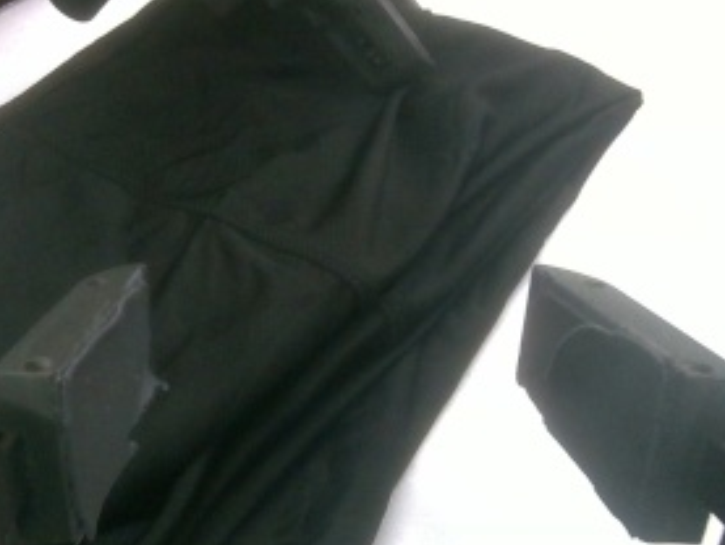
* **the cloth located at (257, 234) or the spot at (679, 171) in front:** the cloth located at (257, 234)
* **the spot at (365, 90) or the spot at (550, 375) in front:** the spot at (550, 375)
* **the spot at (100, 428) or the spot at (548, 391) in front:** the spot at (100, 428)
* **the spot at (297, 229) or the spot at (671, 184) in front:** the spot at (297, 229)
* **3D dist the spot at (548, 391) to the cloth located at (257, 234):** 4.0 in
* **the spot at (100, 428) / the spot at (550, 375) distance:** 2.7 in
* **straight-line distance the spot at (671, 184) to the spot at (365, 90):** 4.3 in
